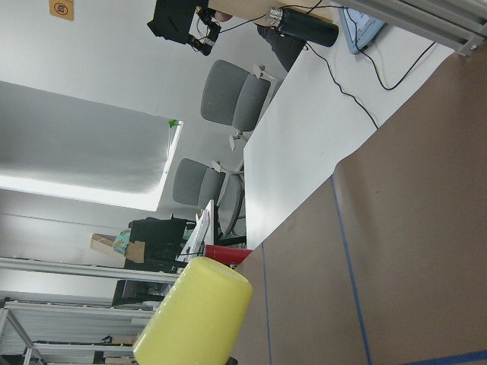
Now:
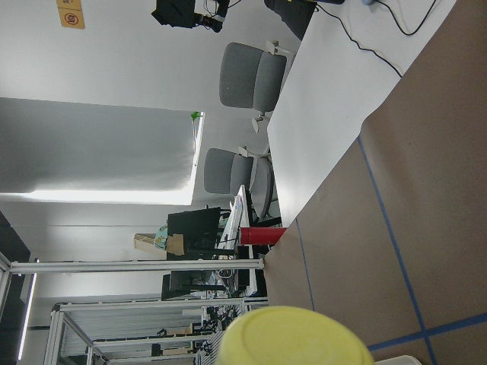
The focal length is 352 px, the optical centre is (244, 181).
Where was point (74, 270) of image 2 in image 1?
[29, 268]
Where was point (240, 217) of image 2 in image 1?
[205, 232]
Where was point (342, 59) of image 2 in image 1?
[324, 98]
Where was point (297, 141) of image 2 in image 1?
[272, 167]
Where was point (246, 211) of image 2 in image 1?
[212, 227]
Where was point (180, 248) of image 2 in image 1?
[140, 256]
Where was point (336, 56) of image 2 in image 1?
[319, 94]
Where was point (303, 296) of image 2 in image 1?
[259, 321]
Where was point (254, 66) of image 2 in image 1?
[239, 86]
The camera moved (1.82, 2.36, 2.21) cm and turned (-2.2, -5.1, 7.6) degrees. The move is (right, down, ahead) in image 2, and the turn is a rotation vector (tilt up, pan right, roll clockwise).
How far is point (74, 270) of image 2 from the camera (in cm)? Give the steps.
In image 1: (29, 268)
Lens distortion: small
With the camera's turn undone = (29, 268) rotated by (2.2, 5.1, -7.6) degrees = (83, 274)
Shift in x = 83 - 74 = 9 px, too small to triangulate
Depth: about 122.8 cm
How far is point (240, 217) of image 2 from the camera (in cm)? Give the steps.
In image 1: (205, 232)
Lens distortion: small
With the camera's turn undone = (205, 232) rotated by (2.2, 5.1, -7.6) degrees = (243, 221)
Shift in y = 221 - 217 = 4 px, too small to triangulate
Depth: about 227.5 cm
